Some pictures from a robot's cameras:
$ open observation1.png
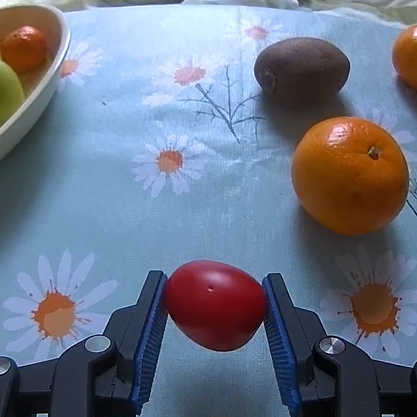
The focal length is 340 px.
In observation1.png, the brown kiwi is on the right.
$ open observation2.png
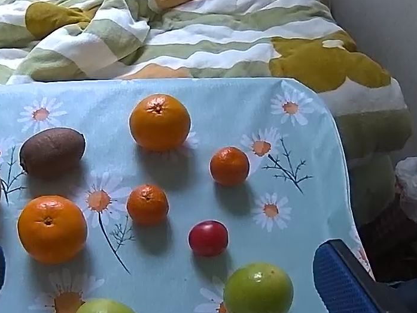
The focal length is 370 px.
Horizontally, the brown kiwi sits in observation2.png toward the left.
